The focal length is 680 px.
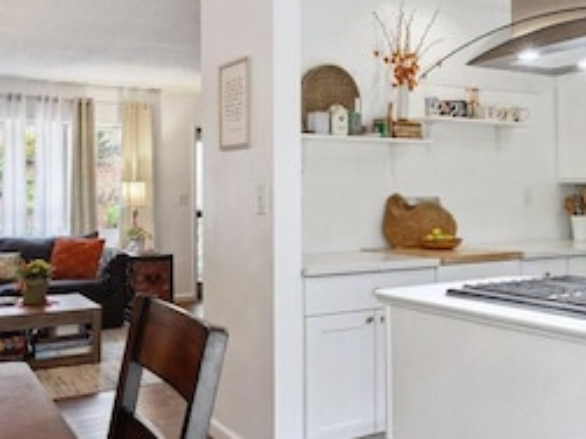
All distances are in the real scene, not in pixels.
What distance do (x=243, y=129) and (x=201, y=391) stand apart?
207cm

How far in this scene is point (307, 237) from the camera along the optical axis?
3.39 m

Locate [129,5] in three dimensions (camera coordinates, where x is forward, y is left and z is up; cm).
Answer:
(411, 100, 132)

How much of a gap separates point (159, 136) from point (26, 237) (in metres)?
1.83

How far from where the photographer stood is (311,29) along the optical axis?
3.40 m

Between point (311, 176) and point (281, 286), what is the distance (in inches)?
32.1

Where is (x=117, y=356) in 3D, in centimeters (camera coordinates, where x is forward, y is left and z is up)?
(499, 127, -98)

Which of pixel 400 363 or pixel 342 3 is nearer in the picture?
pixel 400 363

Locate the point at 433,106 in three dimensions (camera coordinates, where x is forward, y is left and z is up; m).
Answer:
(3.63, -0.76, 0.62)

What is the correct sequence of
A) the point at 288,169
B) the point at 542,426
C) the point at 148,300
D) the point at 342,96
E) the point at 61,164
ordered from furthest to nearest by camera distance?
the point at 61,164 → the point at 342,96 → the point at 288,169 → the point at 542,426 → the point at 148,300

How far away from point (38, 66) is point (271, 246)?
171 inches

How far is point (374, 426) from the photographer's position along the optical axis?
304 cm

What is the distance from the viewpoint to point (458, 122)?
12.4ft

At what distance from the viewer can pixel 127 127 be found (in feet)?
23.9

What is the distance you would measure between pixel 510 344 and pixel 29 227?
6105mm

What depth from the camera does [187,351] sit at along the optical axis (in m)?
1.05

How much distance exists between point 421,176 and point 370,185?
36 centimetres

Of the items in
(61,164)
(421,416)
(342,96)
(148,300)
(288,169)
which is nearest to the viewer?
(148,300)

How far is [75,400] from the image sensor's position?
3.94 m

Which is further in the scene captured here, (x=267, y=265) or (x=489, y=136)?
(x=489, y=136)

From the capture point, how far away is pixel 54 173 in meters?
6.95

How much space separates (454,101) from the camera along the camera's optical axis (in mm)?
3735

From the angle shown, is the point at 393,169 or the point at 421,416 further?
the point at 393,169
